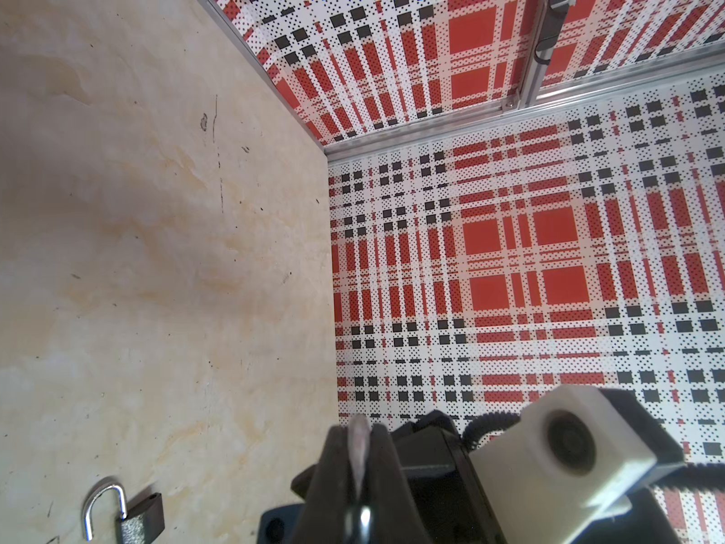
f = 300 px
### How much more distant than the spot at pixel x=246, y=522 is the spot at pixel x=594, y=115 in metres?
Looks like 0.276 m.

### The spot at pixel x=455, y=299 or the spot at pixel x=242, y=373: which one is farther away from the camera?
The spot at pixel x=455, y=299 is deeper.

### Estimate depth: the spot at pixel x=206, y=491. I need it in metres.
Maybe 0.313 m.

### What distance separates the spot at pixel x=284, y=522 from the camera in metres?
Close to 0.173 m.

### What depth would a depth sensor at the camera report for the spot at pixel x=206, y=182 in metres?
Maybe 0.355 m.

